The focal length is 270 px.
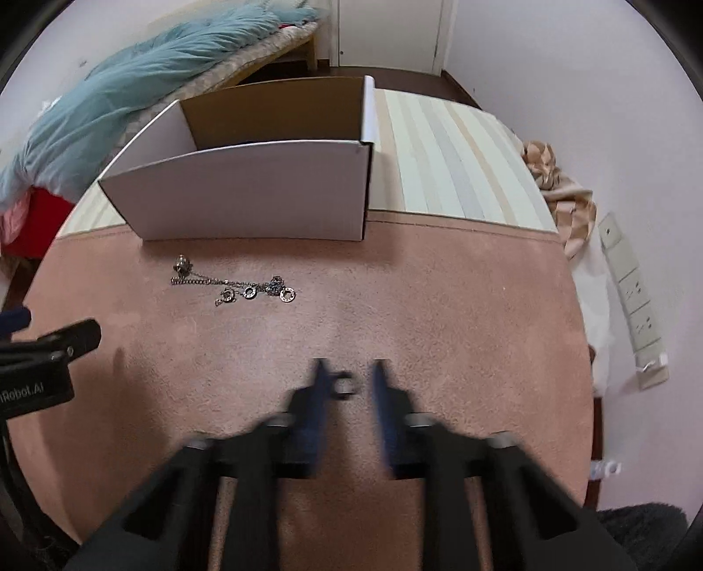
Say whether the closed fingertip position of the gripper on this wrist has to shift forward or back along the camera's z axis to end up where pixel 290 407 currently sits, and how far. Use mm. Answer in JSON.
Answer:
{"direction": "back", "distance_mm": 41}

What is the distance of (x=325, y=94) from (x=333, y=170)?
11.9 centimetres

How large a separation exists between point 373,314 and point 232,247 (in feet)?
0.334

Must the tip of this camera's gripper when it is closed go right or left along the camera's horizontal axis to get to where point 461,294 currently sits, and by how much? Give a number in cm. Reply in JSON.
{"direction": "right", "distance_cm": 6.5}

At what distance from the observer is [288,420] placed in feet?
0.261

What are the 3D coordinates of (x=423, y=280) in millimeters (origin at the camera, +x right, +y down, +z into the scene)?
(43, -10, 155)

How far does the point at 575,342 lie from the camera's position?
0.136 metres

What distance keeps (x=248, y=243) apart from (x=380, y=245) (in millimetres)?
85

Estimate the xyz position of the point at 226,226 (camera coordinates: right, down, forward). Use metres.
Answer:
(-0.079, -0.046, 0.158)

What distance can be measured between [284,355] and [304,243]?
0.071m

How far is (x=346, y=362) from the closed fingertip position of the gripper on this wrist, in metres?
0.006

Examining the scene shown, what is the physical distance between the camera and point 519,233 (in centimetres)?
17.7

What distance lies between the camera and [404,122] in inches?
9.86

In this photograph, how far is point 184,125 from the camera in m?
0.183

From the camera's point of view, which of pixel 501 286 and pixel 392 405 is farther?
pixel 501 286

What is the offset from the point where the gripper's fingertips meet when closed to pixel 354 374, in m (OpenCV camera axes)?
(0.001, 0.001, 0.000)

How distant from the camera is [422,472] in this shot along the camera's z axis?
6.5 cm

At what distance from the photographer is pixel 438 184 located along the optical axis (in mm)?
198

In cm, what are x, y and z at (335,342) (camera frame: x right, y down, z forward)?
(-0.7, 2.2, 13.7)

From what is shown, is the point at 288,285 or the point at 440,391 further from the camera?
the point at 288,285

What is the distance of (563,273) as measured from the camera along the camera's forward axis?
16.2 centimetres

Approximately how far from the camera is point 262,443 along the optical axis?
67 millimetres

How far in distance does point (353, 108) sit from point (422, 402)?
220mm

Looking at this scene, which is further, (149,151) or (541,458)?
(149,151)

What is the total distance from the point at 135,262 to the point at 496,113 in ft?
5.008

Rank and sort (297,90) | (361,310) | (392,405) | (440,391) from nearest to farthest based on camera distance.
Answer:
(392,405) → (440,391) → (361,310) → (297,90)

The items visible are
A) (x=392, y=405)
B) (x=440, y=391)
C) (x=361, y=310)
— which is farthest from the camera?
(x=361, y=310)
